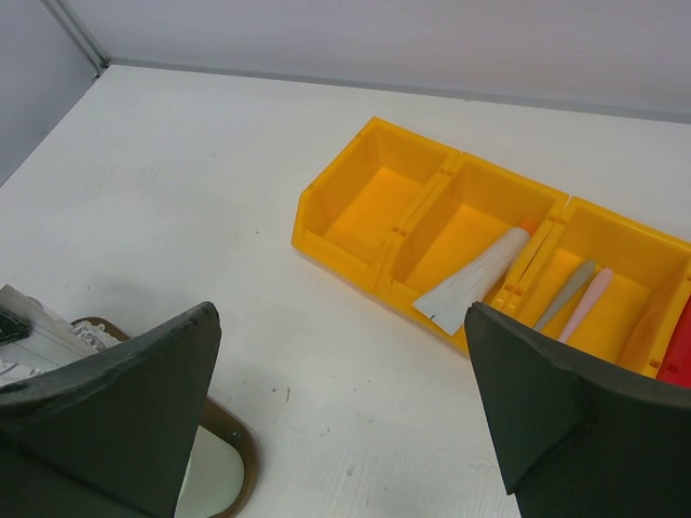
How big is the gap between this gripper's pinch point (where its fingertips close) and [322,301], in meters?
0.34

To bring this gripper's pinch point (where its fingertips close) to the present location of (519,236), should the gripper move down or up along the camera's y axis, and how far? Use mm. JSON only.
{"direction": "up", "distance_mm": 44}

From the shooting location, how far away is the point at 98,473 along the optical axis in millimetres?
77

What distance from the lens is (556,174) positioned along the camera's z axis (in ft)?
1.70

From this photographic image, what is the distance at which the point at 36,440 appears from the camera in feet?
0.20

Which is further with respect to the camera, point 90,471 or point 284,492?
point 284,492

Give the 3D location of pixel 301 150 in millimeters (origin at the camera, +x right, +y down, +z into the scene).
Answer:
(-66, -162, 612)

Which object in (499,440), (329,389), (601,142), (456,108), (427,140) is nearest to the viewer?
(499,440)

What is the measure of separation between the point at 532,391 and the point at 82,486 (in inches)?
3.70

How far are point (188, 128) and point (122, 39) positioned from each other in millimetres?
293

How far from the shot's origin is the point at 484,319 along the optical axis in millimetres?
133

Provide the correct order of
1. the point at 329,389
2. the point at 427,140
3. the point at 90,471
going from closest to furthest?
the point at 90,471 → the point at 329,389 → the point at 427,140

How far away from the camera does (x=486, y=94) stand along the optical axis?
0.61 m

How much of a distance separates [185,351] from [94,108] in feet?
2.70

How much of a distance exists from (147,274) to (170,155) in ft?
0.70

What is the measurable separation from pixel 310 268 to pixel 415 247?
0.13 m

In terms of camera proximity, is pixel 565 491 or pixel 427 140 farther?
pixel 427 140

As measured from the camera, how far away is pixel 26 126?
78.0 centimetres

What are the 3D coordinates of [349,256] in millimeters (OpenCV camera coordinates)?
(2, -6, 455)

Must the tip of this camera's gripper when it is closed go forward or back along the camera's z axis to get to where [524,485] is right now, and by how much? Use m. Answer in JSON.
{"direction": "back", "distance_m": 0.046}

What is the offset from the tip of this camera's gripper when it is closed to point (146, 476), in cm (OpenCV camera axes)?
(-4.4, 3.1, -5.5)

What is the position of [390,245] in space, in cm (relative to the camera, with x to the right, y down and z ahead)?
(4.3, -1.6, 41.8)

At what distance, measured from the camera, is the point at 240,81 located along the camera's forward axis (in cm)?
72.3

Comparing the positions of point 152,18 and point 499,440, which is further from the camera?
point 152,18

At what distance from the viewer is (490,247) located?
17.43 inches

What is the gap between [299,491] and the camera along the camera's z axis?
390 mm

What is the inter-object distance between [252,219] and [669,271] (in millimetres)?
467
